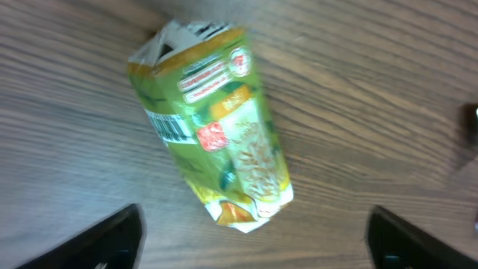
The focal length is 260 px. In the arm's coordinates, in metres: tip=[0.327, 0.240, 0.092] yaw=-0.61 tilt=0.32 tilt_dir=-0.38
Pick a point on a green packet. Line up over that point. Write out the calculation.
Green packet: at (194, 78)
Going straight down, the gripper lands at: (231, 170)
Error right in the image ≈ -0.015 m
Error up in the image ≈ 0.046 m
Image right, in the arm's axes = (cos(yaw), sin(yaw)) = (cos(-0.61), sin(-0.61)) = (0.820, -0.573)
Image up, in the arm's axes = (-sin(yaw), cos(yaw)) = (0.573, 0.820)
Move = error right * image right + error up * image up = -0.015 * (0.820, -0.573) + 0.046 * (0.573, 0.820) = (0.014, 0.046) m
New position = tip + move = (0.327, 0.240) + (0.014, 0.046) = (0.341, 0.286) m
Length of the move = sqrt(0.014^2 + 0.046^2) = 0.048 m
Lined up before moving (within 0.02 m)? 0.048 >= 0.02, so no
